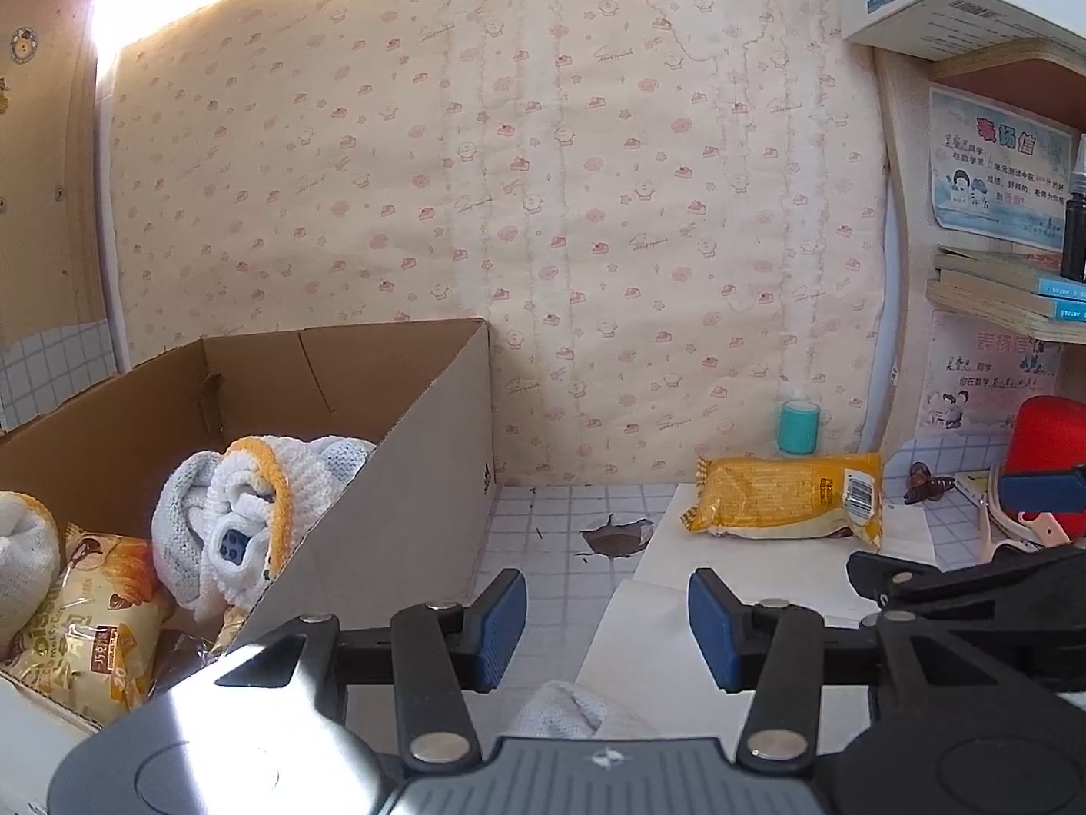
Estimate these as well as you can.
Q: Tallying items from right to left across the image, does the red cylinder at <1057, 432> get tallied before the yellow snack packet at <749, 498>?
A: yes
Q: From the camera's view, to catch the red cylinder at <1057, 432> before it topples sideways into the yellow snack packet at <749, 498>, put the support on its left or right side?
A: left
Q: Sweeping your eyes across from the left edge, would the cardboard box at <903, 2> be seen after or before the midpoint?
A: after
